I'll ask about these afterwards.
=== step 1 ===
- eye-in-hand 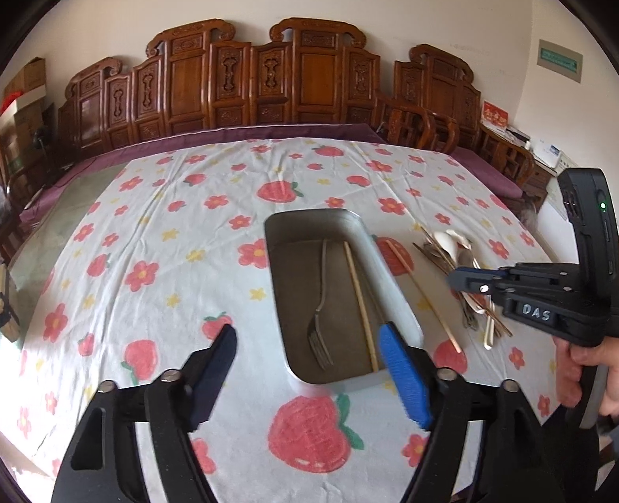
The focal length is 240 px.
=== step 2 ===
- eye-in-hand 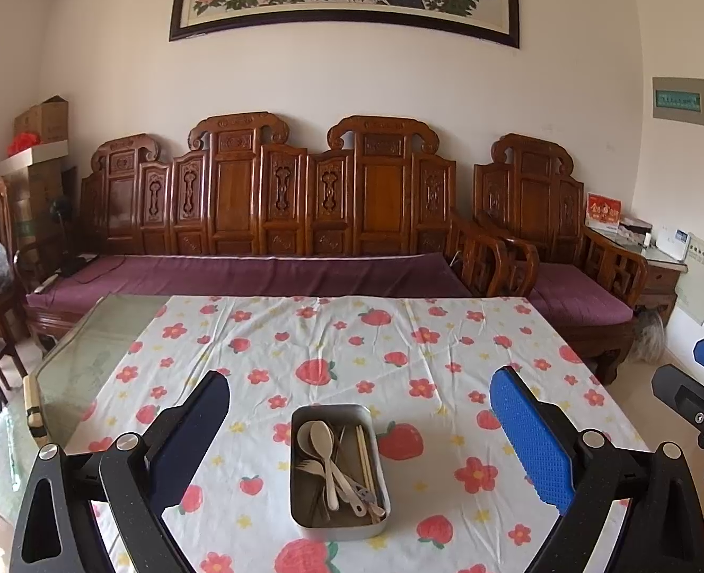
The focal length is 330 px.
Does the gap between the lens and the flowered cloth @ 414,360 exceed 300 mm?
yes
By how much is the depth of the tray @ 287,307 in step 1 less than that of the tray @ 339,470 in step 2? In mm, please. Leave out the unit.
142
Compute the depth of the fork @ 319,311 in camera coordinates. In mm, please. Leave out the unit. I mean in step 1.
263
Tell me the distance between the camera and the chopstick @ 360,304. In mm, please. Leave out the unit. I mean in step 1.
271
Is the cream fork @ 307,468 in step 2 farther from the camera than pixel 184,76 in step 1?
no
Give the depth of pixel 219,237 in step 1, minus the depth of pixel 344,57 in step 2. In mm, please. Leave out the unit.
-921
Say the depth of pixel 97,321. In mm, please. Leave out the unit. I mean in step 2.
724
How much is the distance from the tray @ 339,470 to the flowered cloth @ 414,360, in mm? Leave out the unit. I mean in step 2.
328
